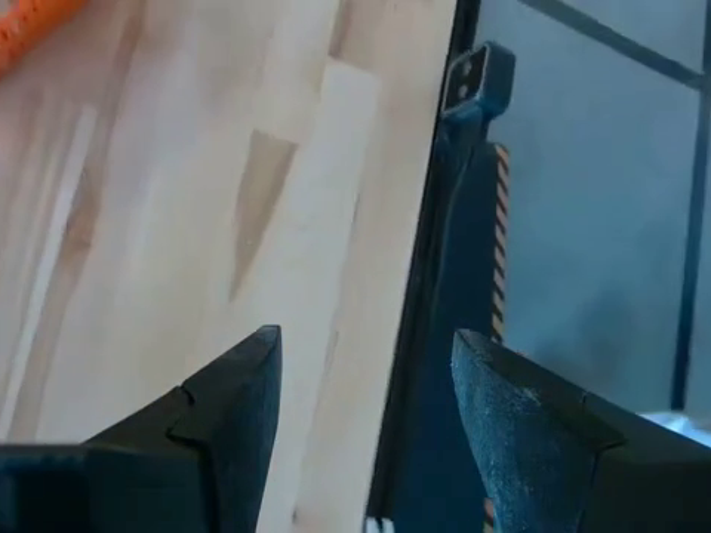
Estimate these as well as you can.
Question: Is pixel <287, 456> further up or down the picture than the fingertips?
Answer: Down.

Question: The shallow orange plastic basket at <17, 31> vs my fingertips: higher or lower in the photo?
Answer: Higher.

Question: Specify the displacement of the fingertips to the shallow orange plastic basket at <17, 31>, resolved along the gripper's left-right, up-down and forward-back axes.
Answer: 176 mm to the left, 88 mm up, 180 mm forward.

